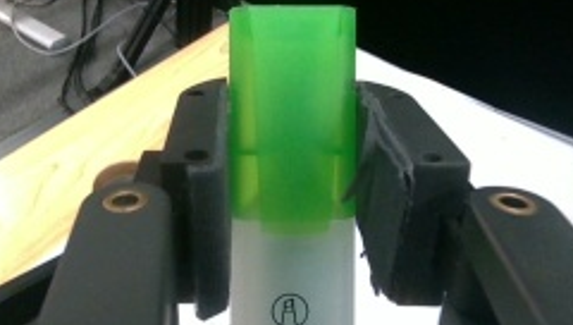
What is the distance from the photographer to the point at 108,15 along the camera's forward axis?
1.751 metres

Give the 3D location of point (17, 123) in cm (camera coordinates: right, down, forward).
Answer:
(-70.6, -10.4, 131.8)

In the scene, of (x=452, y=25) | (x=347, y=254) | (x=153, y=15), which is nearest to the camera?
(x=347, y=254)

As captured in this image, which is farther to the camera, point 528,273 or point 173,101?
point 173,101

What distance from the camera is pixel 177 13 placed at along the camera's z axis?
4.931 ft

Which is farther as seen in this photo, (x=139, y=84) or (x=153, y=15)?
(x=153, y=15)

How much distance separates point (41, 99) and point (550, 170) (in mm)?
1338

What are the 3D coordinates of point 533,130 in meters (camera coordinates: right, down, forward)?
(0.207, -0.027, 0.450)

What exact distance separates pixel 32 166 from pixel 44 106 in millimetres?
1151

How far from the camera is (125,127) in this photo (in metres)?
0.395

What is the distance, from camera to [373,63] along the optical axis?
488mm

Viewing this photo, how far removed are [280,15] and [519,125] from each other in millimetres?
410

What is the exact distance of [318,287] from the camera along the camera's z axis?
0.096 metres

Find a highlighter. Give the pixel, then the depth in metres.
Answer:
(292, 247), 0.095 metres

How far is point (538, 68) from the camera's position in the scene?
3.680 feet

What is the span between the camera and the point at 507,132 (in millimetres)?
441

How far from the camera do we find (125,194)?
0.074 metres

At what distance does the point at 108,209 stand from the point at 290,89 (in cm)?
3.8
